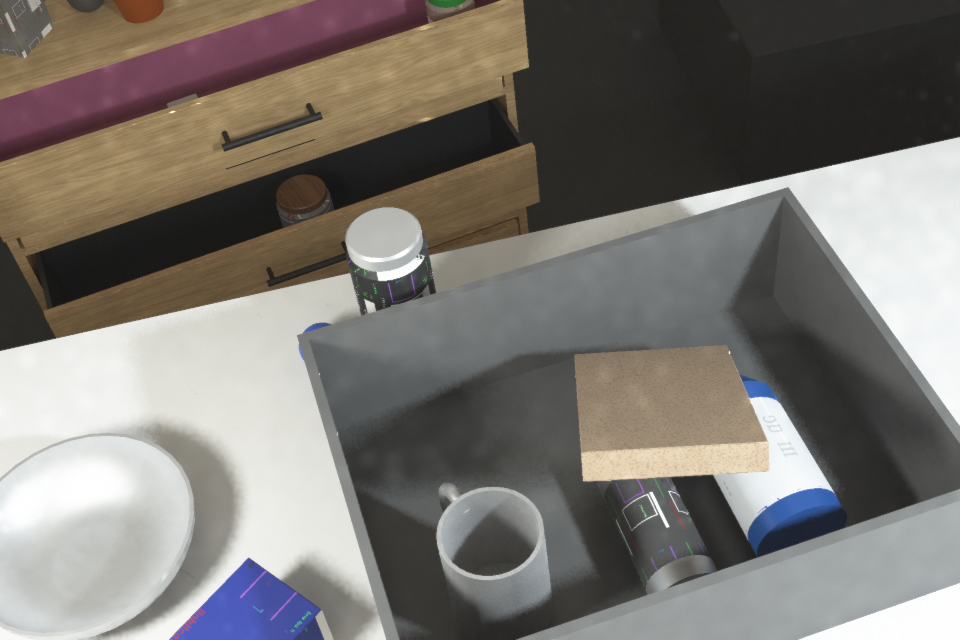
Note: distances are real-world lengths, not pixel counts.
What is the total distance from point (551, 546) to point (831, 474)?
219mm

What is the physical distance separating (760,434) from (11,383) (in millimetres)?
662

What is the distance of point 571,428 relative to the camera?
102.6 centimetres

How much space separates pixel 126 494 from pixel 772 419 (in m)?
0.503

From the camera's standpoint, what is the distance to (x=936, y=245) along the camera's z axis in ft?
3.670

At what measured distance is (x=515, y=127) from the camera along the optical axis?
218.7cm

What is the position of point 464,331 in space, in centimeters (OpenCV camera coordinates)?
(-1.2, 0.9, 100.7)

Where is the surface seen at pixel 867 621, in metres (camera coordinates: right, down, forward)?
(0.270, 0.210, 0.897)

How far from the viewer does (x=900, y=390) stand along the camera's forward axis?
0.907 m

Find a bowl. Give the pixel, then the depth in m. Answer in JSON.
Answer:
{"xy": [90, 535], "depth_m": 1.004}

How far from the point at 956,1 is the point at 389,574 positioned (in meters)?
1.832

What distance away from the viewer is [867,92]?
2.417 m

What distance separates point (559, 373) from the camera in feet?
3.490

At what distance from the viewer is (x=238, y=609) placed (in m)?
0.892

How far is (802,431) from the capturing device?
100.2cm

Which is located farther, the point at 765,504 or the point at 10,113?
the point at 10,113

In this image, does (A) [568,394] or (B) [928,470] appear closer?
(B) [928,470]

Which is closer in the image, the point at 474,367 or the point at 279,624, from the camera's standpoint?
the point at 279,624
